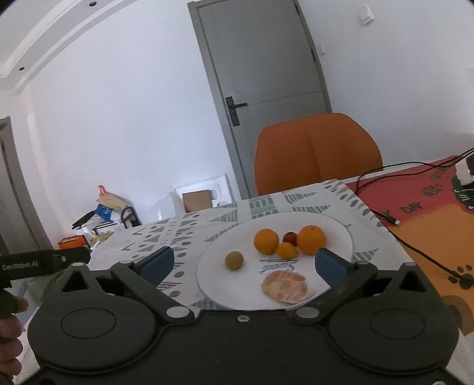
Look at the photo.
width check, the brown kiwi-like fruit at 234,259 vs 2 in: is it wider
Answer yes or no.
No.
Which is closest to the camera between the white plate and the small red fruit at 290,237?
Looks like the white plate.
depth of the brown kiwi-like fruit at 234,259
Looks like 12.0 in.
